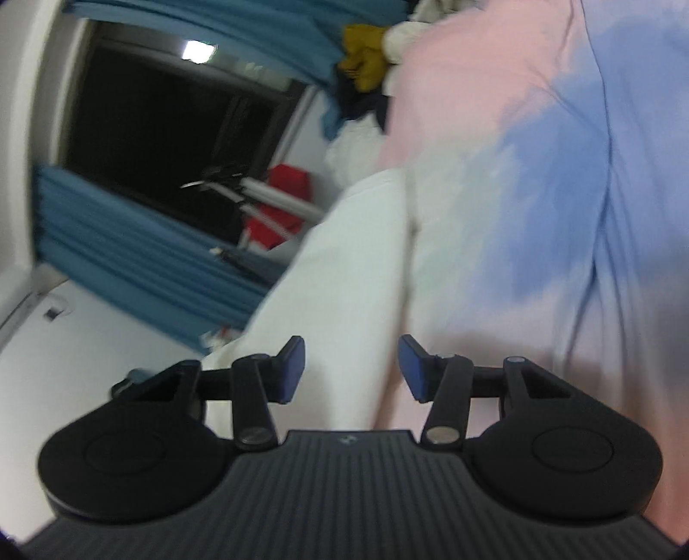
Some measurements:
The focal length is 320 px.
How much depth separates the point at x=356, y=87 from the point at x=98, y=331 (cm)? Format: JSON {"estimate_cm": 61.6}
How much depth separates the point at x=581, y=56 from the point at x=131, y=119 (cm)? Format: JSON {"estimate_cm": 128.0}
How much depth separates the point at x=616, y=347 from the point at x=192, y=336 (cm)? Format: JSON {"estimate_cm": 187.1}
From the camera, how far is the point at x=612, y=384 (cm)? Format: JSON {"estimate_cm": 8.7}
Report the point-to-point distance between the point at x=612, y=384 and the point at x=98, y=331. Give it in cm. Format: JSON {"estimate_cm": 240.8}
